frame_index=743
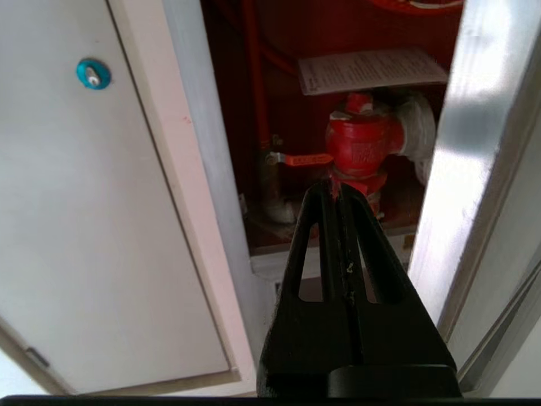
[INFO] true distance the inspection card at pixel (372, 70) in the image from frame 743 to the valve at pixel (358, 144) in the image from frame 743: 11.1 cm
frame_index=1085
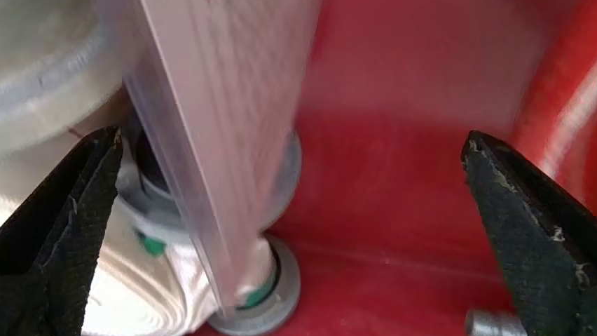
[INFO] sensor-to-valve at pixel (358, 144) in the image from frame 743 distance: 56.1 cm
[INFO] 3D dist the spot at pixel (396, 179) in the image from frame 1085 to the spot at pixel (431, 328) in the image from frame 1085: 17.7 cm
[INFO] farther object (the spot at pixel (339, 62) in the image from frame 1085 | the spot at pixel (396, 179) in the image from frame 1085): the spot at pixel (396, 179) in the image from frame 1085
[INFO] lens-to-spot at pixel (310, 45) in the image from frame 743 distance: 58.6 cm
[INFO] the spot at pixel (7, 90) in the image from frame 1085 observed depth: 13.9 cm
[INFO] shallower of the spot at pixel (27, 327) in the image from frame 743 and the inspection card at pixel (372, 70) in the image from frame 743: the inspection card at pixel (372, 70) in the image from frame 743
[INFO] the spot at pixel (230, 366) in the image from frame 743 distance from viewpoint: 125.2 cm
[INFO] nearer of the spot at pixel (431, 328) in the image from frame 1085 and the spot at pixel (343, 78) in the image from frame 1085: the spot at pixel (343, 78) in the image from frame 1085
